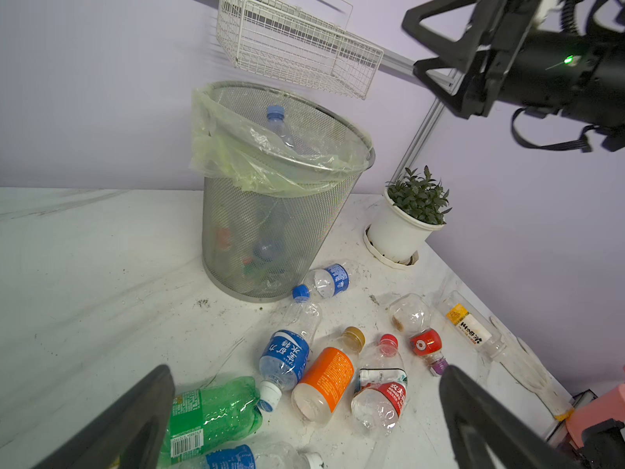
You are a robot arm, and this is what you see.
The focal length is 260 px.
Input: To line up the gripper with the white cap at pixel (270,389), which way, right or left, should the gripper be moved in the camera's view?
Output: Left
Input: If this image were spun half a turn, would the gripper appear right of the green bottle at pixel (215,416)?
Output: No
